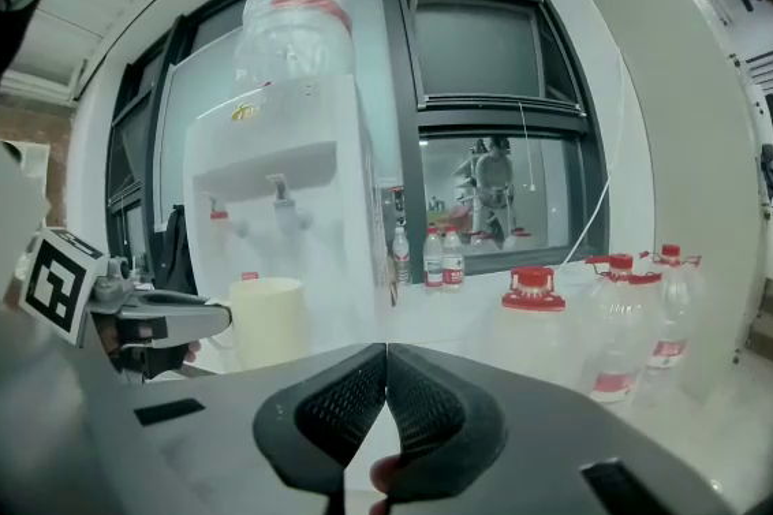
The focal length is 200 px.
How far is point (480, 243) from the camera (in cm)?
111.2
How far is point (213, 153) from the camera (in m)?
0.242
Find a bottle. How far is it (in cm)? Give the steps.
Location: (454, 256)
Edge pixels: (453, 227), (453, 290)
Size in pixels = 290 - 227 = 63 px
Real size ~ 21.3 cm
Depth = focal length * real size / size in pixels = 200 * 21.3 / 63 = 67.6 cm
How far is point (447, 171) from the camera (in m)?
1.023
